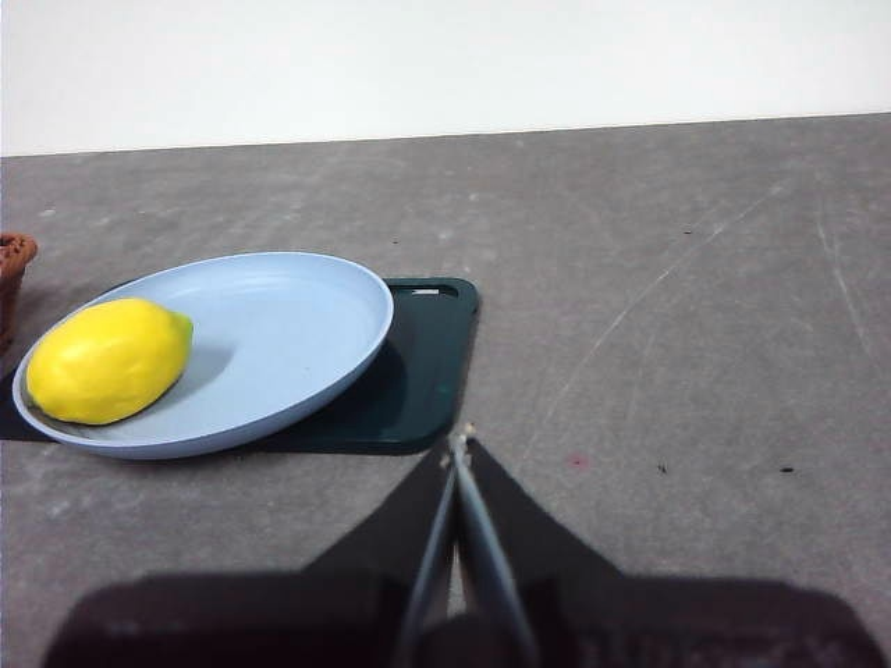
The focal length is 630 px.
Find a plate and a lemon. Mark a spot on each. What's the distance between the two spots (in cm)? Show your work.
Plate: at (300, 327), depth ≈ 38.9 cm
Lemon: at (107, 359), depth ≈ 30.1 cm
Offset across the image ≈ 7.1 cm
Depth offset = 38.9 - 30.1 = 8.8 cm
Total distance = √(offset across the image² + depth offset²) = √(7.1² + 8.8²) = 11.3 cm
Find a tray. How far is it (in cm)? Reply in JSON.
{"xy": [418, 377], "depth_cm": 34.4}
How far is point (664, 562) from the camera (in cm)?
24.1
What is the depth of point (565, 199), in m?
0.549
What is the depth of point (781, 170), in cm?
56.3
